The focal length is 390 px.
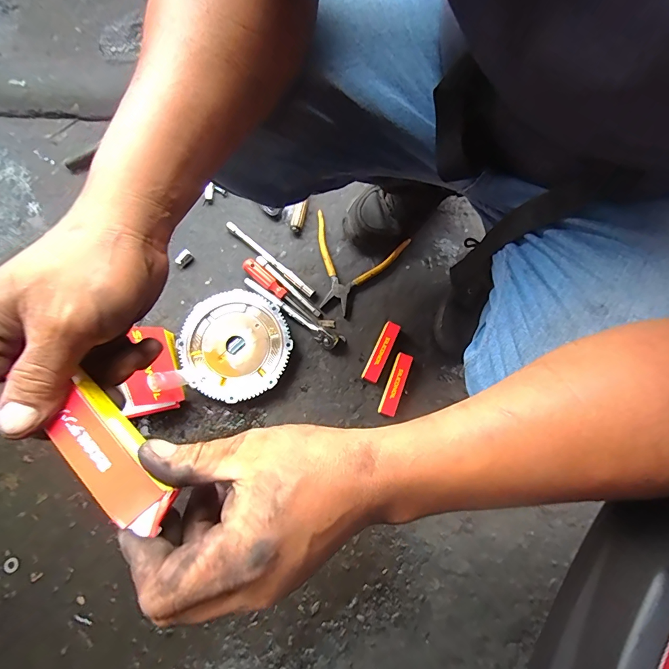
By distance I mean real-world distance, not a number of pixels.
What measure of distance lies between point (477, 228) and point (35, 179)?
852 mm

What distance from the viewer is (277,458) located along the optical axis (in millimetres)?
201

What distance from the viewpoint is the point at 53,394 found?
196 millimetres

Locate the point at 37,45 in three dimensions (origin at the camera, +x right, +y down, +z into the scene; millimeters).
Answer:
(-641, -622, 842)

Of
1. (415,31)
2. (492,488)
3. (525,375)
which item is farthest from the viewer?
(415,31)

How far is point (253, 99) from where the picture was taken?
0.889 feet

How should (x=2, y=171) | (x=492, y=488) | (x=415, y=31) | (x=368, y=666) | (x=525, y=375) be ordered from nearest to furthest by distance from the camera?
(x=492, y=488), (x=525, y=375), (x=415, y=31), (x=368, y=666), (x=2, y=171)

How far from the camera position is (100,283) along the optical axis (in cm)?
19.9

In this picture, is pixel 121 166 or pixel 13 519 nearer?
pixel 121 166

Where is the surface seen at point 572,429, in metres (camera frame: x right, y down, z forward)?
(0.125, 0.050, 0.205)

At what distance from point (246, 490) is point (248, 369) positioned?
0.476 metres

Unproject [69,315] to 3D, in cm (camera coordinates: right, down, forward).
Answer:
(-12.8, -0.9, 18.9)

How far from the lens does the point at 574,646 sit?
244 mm

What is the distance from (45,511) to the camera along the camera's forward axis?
24.56 inches

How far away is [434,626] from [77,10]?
137.0 centimetres

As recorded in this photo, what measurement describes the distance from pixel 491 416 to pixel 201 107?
0.833ft

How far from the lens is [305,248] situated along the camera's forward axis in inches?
28.78

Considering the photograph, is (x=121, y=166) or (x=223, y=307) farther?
(x=223, y=307)

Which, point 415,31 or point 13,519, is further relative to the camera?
point 13,519

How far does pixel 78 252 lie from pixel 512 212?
336 mm

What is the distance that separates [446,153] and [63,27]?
0.983m

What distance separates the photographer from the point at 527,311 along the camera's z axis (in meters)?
0.320

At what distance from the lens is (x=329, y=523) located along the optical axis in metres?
0.195
